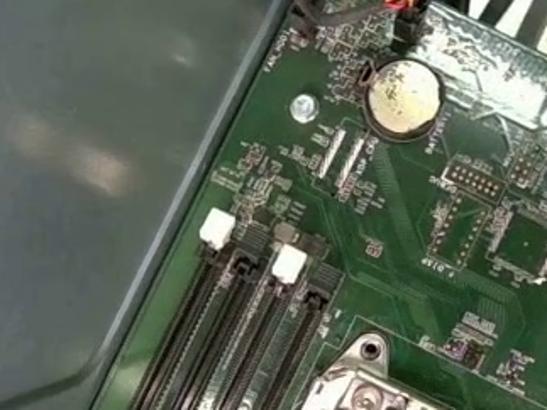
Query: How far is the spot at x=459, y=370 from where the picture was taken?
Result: 17.8 centimeters
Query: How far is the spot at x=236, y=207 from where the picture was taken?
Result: 19.2 centimeters
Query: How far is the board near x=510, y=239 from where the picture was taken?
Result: 17.9 centimeters
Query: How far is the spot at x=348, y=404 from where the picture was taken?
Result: 17.7 centimeters
